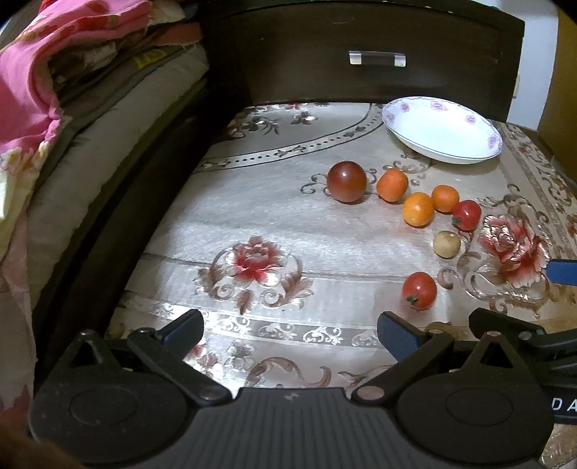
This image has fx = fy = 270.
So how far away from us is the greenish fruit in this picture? about 7.9 in
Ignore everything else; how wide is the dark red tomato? about 1.6 in
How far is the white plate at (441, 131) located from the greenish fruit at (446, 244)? about 9.0 in
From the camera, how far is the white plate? about 12.7 in
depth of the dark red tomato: about 9.7 in
